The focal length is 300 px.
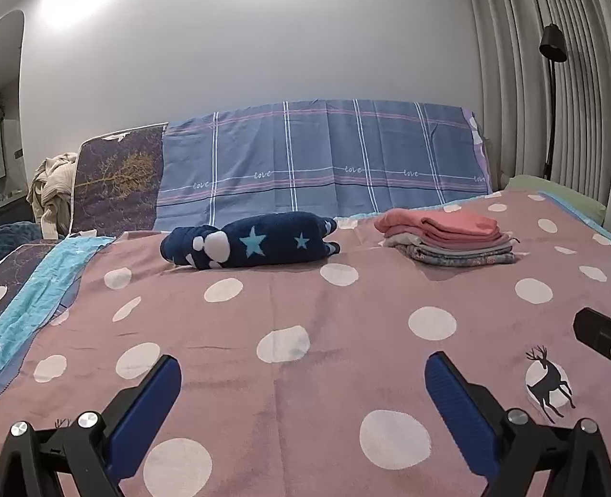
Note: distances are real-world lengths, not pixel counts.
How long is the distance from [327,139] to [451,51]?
0.992m

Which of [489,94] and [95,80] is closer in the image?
[95,80]

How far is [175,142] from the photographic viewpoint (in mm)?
1169

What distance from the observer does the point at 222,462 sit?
195mm

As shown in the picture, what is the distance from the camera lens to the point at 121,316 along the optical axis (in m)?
0.437

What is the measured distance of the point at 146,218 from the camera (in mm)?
1080

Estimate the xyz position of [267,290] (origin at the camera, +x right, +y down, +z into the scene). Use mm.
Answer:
(-60, 66, 466)

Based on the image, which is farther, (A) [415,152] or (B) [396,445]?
(A) [415,152]

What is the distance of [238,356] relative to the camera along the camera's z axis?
0.327 metres

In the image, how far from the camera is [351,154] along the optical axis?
1.160 m

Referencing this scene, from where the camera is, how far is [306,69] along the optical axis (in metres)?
1.218

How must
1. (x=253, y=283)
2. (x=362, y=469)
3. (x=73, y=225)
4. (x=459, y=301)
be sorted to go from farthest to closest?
1. (x=73, y=225)
2. (x=253, y=283)
3. (x=459, y=301)
4. (x=362, y=469)

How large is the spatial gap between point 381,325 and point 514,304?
8.84 inches

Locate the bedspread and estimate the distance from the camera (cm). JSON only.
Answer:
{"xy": [290, 306], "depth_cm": 41.8}

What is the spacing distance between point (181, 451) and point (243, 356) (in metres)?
0.142

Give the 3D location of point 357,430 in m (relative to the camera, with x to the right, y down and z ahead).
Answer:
(0.047, 0.159, 0.222)

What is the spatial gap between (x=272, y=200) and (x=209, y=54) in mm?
831

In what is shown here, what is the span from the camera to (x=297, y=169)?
1.135 metres
